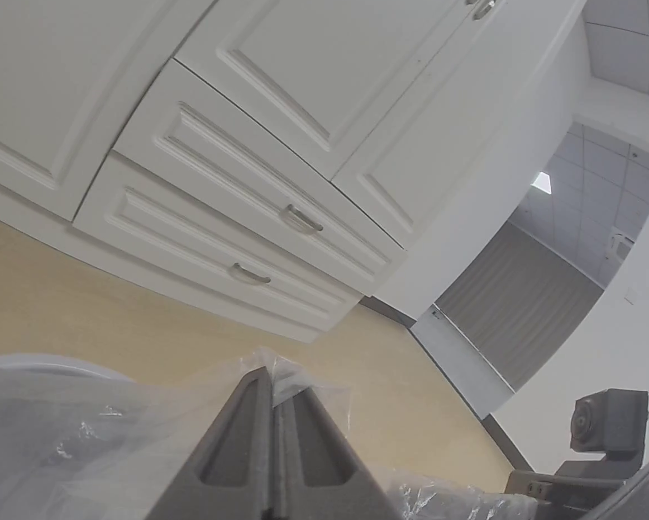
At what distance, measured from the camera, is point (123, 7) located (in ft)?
0.852

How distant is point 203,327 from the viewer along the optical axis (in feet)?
2.128

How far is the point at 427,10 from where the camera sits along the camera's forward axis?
475 mm

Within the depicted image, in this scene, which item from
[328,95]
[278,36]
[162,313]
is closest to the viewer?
[278,36]

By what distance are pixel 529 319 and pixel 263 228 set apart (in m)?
6.892

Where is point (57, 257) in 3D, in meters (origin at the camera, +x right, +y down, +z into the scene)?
(-0.523, 0.010, 0.426)

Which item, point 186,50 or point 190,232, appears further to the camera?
point 190,232

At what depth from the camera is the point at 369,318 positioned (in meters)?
1.846

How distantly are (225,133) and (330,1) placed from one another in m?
0.307

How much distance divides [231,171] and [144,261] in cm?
27.5

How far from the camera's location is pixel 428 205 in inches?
32.42

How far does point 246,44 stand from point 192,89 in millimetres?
119

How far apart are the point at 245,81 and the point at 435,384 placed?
1.918 m

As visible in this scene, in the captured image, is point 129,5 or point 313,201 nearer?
point 129,5

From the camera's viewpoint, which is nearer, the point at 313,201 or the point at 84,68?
the point at 84,68

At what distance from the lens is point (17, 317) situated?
286mm

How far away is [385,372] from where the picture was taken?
1303 mm

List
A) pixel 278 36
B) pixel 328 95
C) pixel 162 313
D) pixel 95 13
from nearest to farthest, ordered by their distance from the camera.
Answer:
pixel 95 13, pixel 278 36, pixel 328 95, pixel 162 313

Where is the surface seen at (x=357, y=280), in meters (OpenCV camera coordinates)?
(0.094, 0.059, 0.843)

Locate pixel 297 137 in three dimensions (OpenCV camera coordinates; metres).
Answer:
(-0.048, -0.236, 0.526)

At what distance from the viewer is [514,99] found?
74.3 centimetres

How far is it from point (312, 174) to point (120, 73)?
401 mm

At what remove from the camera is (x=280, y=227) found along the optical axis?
0.616m
